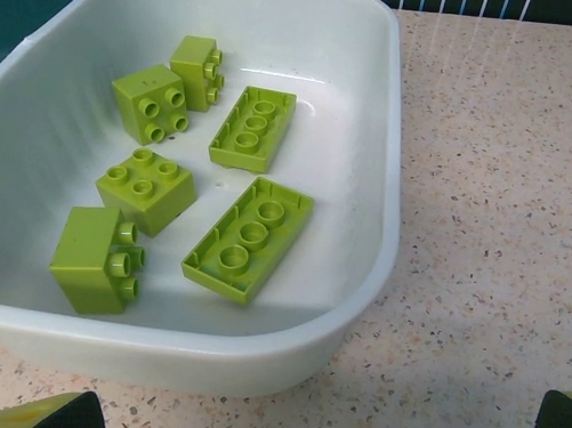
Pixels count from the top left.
**Question:** how far away is the light green brick seen at (x=150, y=96) from the camera in this shot
Tell me briefly.
**Answer:** 0.236m.

**Question:** is the light green brick seen at (x=150, y=96) over 0.05m wide
(yes/no)
**Answer:** no

**Question:** The white tub — depth? Tell me briefly.
**Answer:** Maybe 0.201m.

